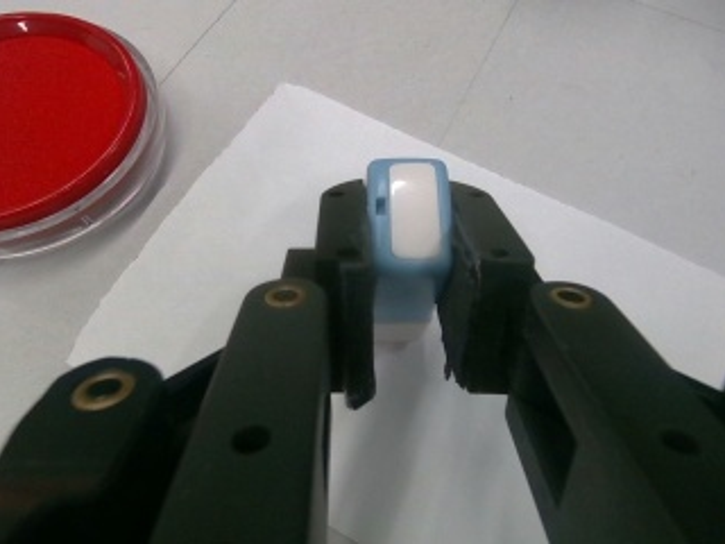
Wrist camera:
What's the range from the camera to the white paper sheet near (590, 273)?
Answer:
135 mm
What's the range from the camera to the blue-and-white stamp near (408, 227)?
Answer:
88 mm
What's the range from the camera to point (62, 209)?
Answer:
128 mm
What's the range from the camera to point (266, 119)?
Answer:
155 mm
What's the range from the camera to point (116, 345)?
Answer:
124 mm
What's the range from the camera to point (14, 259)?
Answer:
134 mm
